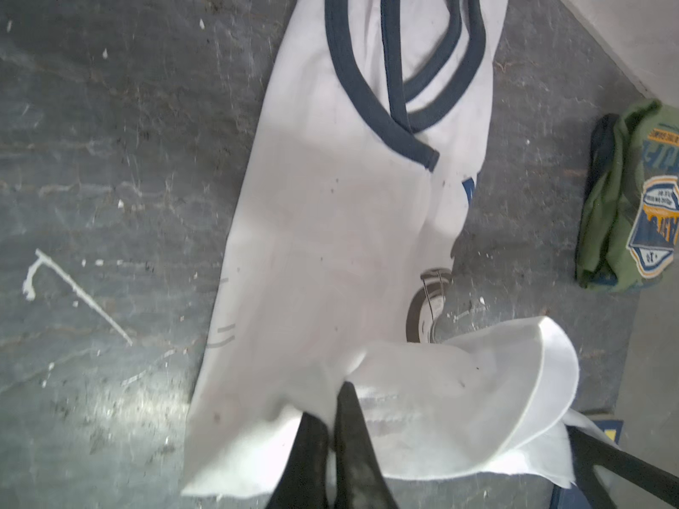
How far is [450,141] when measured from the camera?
27.3 centimetres

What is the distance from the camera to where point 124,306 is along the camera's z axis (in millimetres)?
171

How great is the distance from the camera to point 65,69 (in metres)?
0.15

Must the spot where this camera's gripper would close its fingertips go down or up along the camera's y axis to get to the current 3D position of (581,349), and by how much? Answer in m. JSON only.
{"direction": "down", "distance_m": 0.078}

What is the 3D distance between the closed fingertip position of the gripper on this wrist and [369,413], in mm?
29

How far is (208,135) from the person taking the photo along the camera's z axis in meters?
0.18

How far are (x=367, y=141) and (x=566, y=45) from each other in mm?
308

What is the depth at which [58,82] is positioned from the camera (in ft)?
0.49

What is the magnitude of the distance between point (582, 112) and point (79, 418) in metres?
0.57

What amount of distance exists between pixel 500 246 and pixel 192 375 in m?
0.32

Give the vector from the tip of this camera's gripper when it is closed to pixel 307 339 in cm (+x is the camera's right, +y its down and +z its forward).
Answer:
(-2.3, 1.4, 12.9)

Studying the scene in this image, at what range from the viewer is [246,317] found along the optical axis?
203 mm

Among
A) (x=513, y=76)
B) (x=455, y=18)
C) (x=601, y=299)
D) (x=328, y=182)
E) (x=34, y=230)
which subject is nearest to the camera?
(x=34, y=230)

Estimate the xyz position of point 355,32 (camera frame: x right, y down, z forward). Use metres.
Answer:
(0.013, -0.163, 0.220)

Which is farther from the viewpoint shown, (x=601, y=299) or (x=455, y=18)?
(x=601, y=299)

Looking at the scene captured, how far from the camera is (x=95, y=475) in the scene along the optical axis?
0.568 feet

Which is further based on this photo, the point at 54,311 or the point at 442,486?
the point at 442,486

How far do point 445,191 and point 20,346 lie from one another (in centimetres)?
32.1

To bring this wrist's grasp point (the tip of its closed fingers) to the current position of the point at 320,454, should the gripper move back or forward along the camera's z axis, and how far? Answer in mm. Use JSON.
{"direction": "back", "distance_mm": 26}

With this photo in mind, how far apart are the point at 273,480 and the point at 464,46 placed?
0.35m

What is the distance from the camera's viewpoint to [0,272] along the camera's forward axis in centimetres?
14.6

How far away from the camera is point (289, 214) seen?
8.25 inches

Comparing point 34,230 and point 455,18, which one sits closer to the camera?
point 34,230

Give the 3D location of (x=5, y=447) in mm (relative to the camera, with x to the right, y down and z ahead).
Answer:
(-184, 99, 154)

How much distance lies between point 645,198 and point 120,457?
576 mm

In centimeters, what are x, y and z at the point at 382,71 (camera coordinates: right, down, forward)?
(3.5, -14.2, 23.4)

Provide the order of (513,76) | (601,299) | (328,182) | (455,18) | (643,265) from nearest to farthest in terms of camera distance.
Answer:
1. (328,182)
2. (455,18)
3. (513,76)
4. (643,265)
5. (601,299)
